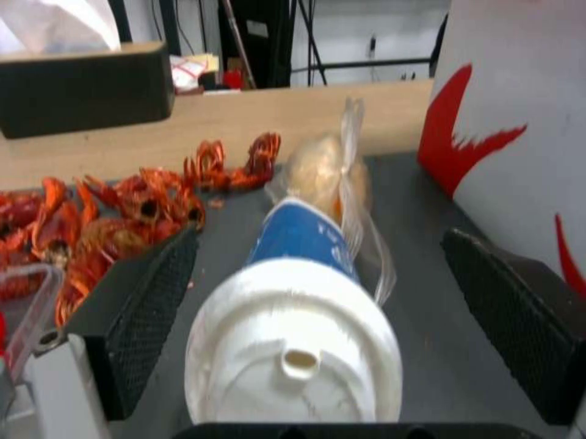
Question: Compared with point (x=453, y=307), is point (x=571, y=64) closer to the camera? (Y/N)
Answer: Y

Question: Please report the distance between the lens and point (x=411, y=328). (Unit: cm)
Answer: roughly 23.2 cm

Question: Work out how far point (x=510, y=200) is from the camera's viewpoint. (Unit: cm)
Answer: roughly 22.0 cm

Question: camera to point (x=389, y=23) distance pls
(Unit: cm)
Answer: roughly 235.5 cm

